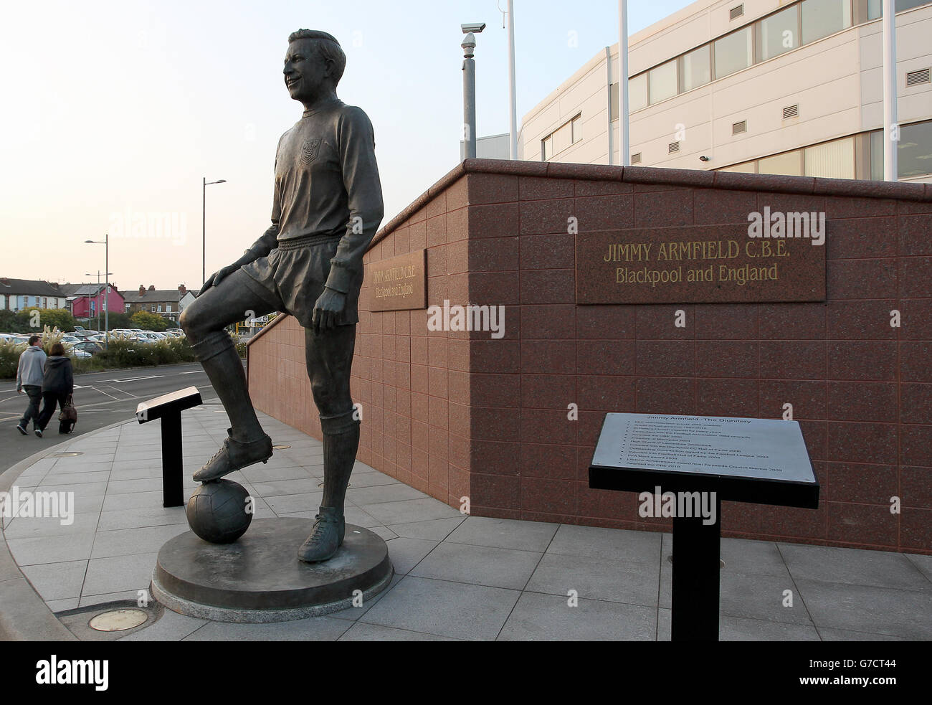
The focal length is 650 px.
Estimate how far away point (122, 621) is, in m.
3.240
